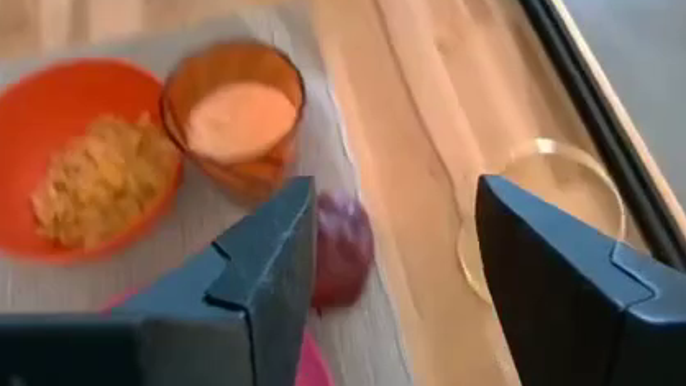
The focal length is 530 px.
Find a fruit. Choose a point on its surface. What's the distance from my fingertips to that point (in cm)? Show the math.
Where the fingertips would meet: at (401, 208), depth ≈ 10.9 cm
Fruit: at (340, 238), depth ≈ 34.8 cm
Forward = object depth - fingertip depth = 34.8 - 10.9 = 23.9 cm
Right of the fingertips ≈ -1.6 cm
Down from the fingertips ≈ 6.1 cm
Straight-line distance = sqrt(forward^2 + right^2 + down^2) = sqrt(23.9^2 + (-1.6)^2 + 6.1^2) = 24.7 cm
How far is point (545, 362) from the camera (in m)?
0.077
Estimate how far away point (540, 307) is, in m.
0.078
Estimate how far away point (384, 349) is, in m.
0.368
